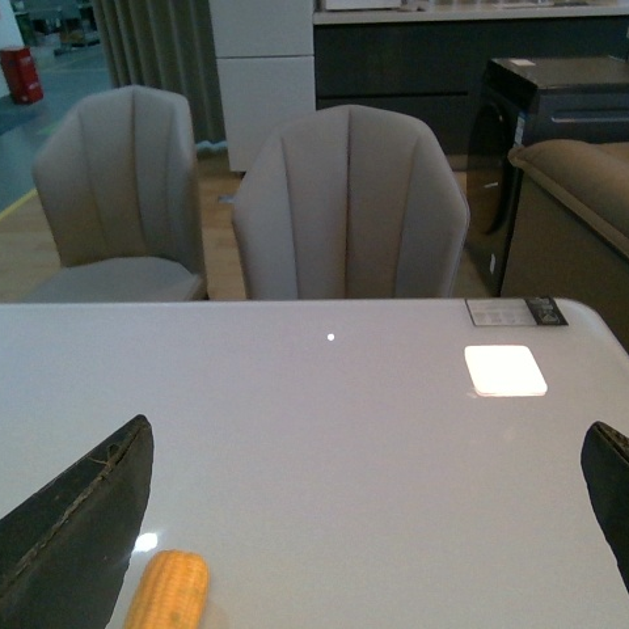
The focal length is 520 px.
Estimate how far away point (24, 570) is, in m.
0.064
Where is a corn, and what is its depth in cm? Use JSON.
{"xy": [168, 590], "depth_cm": 38.2}
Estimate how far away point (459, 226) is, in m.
0.928
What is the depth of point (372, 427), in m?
0.608
